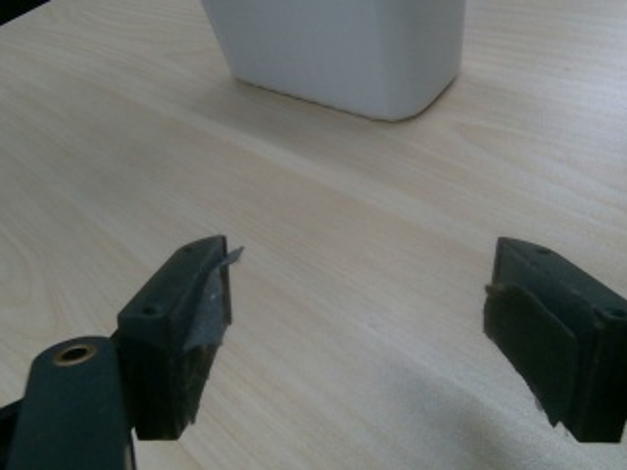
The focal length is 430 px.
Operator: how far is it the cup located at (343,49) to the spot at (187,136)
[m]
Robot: 0.108
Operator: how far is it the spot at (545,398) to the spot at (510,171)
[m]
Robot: 0.131
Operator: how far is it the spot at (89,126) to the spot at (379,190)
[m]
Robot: 0.209
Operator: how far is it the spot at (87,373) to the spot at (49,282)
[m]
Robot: 0.168
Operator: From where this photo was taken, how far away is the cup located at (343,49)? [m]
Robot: 0.205
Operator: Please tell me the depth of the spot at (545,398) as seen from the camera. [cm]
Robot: 7.8
